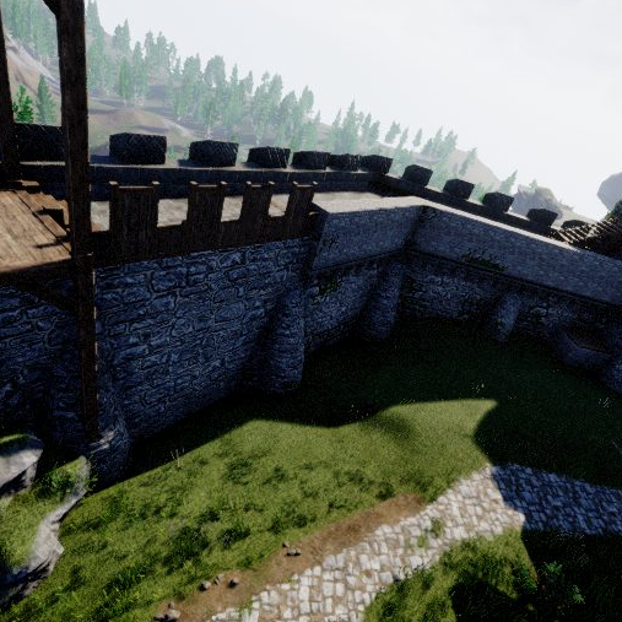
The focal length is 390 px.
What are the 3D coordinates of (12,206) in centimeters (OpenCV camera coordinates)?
(-714, -250, 1014)

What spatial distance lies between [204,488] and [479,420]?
12419 mm

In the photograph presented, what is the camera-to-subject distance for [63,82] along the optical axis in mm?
7057

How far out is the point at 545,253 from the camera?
74.0 ft

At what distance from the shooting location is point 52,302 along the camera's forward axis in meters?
9.03

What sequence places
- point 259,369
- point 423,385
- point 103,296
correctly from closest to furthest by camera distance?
point 103,296 < point 259,369 < point 423,385

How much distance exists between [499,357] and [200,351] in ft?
58.5

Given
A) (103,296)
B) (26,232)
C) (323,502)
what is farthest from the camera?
(323,502)

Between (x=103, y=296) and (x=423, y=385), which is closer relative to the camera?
(x=103, y=296)

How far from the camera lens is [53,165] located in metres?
11.9

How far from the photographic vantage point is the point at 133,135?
43.1 feet

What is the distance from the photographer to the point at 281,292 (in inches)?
669

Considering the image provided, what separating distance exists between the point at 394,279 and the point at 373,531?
14153mm

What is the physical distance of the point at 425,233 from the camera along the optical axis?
2185cm

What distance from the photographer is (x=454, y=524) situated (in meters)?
13.0

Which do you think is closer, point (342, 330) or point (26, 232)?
point (26, 232)

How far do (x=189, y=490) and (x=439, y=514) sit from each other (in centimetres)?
861

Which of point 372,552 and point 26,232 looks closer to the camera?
point 26,232

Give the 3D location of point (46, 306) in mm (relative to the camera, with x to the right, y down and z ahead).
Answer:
(-6461, -108, 10212)

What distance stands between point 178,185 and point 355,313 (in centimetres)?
1244

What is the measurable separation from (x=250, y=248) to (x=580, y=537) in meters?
15.1

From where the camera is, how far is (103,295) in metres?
11.1

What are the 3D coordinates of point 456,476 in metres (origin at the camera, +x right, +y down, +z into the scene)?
(5.79, 6.53, 14.91)
